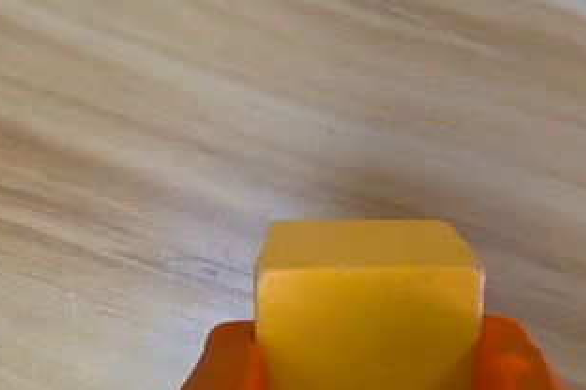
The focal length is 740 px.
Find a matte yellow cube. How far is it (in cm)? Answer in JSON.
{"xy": [365, 305], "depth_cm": 13.1}
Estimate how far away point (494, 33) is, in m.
0.230
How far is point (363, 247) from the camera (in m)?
0.139
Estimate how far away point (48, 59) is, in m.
0.238
